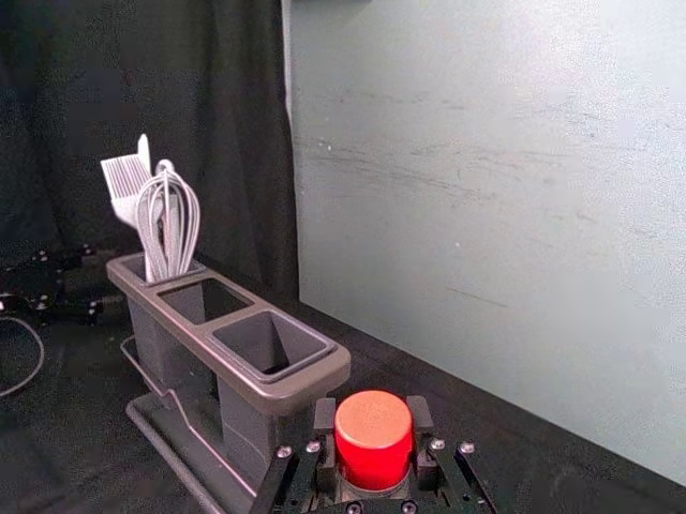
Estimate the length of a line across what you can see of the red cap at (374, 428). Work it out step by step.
Physical span ≈ 3.2 cm
Edges: (374, 390), (374, 490)
Span in pixels = 490 − 390 = 100 px
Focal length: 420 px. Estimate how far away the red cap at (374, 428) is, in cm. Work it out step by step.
Depth = focal length × physical span / span in pixels = 420 × 3.2 / 100 = 13.4 cm
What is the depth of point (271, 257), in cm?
104.1
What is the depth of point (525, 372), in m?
0.75
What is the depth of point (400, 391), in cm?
45.5
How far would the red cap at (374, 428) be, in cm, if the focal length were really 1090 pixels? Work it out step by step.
Depth = focal length × physical span / span in pixels = 1090 × 3.2 / 100 = 34.9 cm
